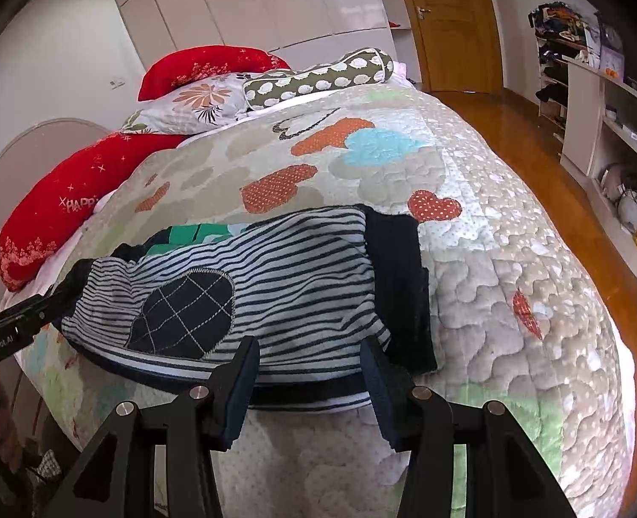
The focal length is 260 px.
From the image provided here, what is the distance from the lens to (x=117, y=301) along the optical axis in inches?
8.08

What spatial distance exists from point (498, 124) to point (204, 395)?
7.248ft

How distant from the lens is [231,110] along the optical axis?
668 mm

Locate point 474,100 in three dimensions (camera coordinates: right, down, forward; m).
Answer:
(1.509, -1.556, 1.842)

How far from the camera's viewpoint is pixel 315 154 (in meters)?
0.302

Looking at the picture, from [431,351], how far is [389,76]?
71.4 cm

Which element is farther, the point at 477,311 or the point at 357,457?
the point at 477,311

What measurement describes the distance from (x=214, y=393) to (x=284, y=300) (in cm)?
7.2

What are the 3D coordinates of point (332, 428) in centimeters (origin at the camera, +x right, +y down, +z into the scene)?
(0.7, 8.2, 10.7)

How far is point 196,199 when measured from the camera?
1.086 ft

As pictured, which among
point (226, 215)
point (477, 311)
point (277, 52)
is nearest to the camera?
point (477, 311)

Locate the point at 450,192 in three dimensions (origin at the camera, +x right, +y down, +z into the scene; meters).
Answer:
(0.113, -0.058, 0.199)

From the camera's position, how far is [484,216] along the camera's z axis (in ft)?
0.574

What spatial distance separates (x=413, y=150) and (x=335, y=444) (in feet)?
0.897

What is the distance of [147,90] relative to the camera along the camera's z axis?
1.974ft

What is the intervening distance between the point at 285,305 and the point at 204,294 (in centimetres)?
7.6

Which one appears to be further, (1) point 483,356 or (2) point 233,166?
(2) point 233,166

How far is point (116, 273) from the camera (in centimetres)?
23.0

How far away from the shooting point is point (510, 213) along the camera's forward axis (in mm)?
173

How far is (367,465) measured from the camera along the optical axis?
0.091 m

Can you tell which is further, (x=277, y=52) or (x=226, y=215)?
(x=277, y=52)

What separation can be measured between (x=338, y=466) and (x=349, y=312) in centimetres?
7.6

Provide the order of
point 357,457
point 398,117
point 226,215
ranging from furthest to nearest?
1. point 398,117
2. point 226,215
3. point 357,457
